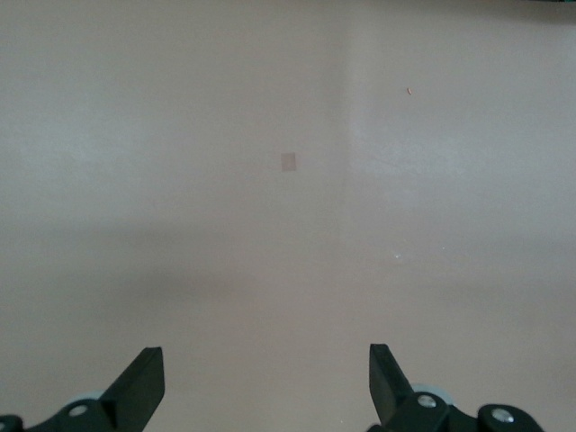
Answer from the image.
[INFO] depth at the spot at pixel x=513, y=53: 561 mm
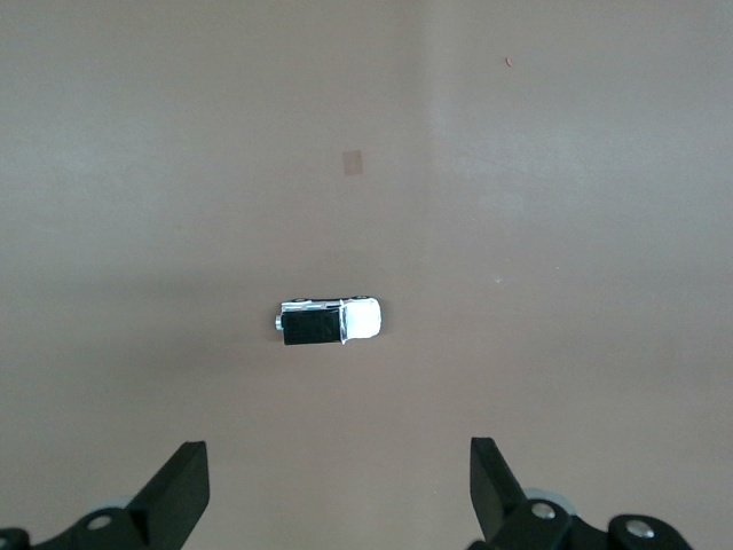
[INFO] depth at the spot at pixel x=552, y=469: 640 mm
